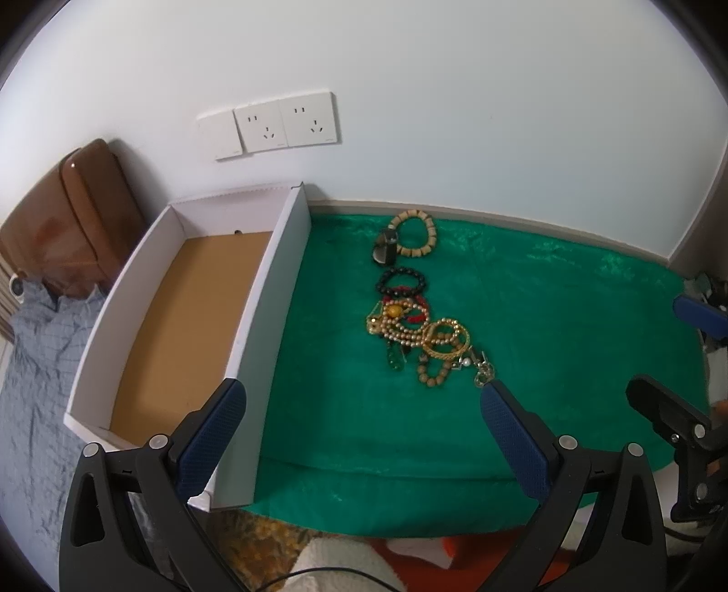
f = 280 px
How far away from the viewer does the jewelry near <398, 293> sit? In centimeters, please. ~42 cm
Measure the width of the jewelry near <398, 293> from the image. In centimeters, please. ~8 cm
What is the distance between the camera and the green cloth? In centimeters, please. ~30 cm
